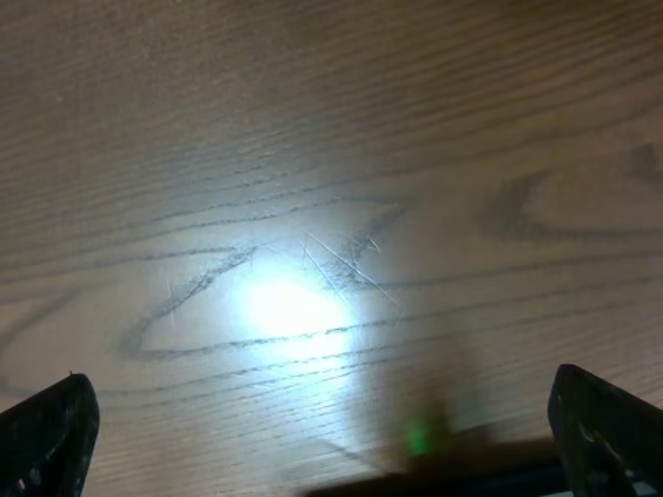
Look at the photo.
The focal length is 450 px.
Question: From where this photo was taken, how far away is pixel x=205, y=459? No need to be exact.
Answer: ~12 inches

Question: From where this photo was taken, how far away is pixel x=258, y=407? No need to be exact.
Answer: ~11 inches

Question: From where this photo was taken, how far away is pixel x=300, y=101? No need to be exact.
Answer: ~9 inches

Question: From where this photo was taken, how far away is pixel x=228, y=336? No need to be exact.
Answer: ~11 inches

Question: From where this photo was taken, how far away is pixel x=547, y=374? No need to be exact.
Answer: ~11 inches

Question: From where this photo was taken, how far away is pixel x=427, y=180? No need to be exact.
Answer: ~10 inches

